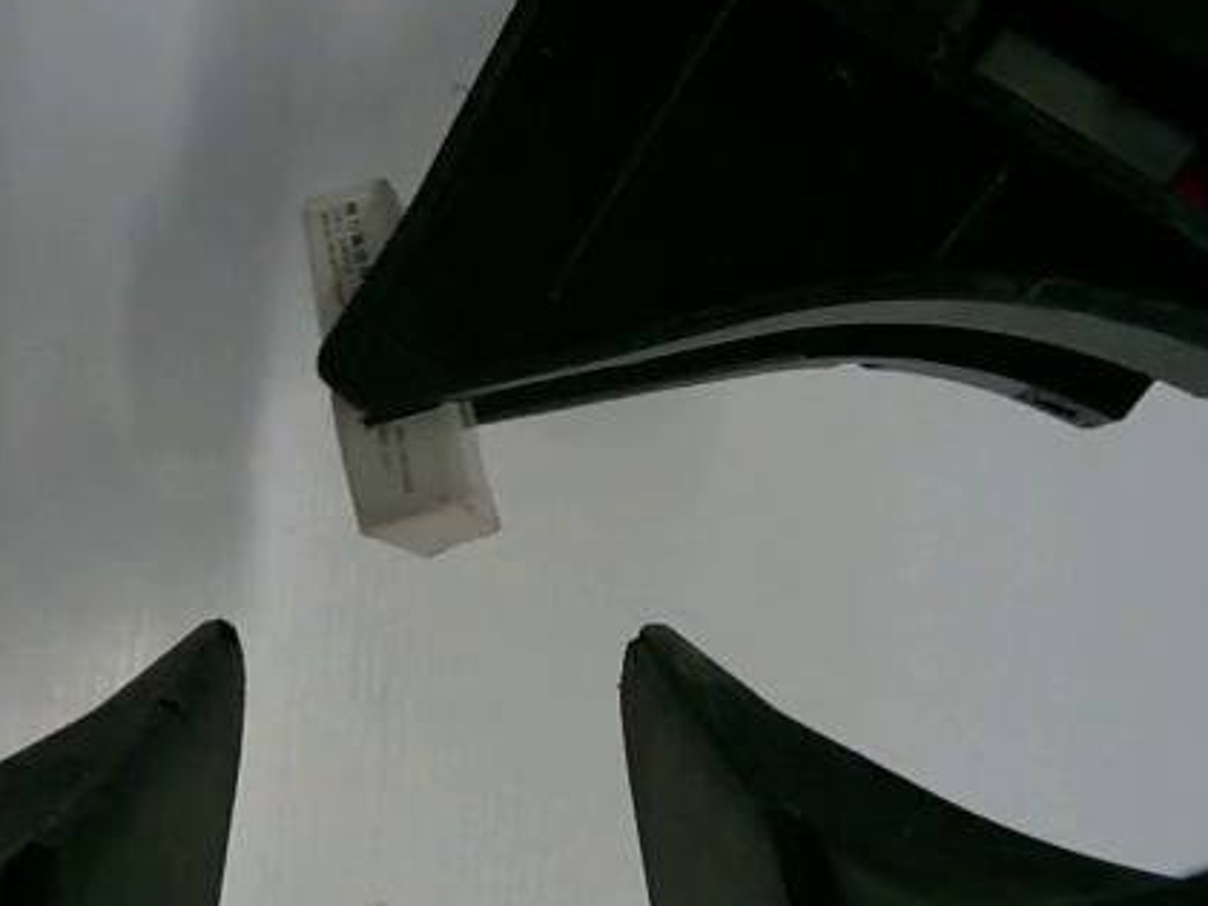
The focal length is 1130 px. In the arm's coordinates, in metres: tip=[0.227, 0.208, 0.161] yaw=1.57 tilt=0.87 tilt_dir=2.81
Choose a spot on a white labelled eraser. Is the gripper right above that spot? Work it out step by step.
White labelled eraser: pixel (417, 483)
Spot straight below the gripper: (211, 535)
Error right in the picture ≈ 0.005 m
Error up in the picture ≈ 0.021 m
Picture right, in the arm's axes = (cos(yaw), sin(yaw)) = (cos(1.57), sin(1.57)) = (0.001, 1.000)
Picture up, in the arm's axes = (-sin(yaw), cos(yaw)) = (-1.000, 0.001)
Move = error right × picture right + error up × picture up = 0.005 × (0.001, 1.000) + 0.021 × (-1.000, 0.001) = (-0.021, 0.005) m
New position = tip + move = (0.227, 0.208) + (-0.021, 0.005) = (0.206, 0.213) m
Length of the move = √((-0.021)² + 0.005²) = 0.022 m
Lined up (within 0.02 m)? 0.022 ≥ 0.02, so no
